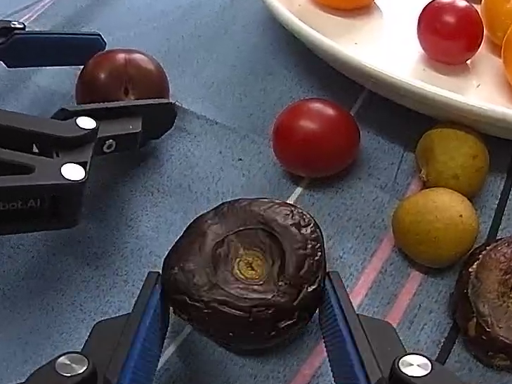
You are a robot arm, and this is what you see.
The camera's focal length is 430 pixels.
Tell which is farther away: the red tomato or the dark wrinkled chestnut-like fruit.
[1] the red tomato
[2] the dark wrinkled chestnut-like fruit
[1]

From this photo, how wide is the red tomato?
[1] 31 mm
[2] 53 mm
[1]

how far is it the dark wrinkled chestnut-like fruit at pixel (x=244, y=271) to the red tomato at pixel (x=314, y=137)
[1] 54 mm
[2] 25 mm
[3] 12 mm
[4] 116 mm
[1]

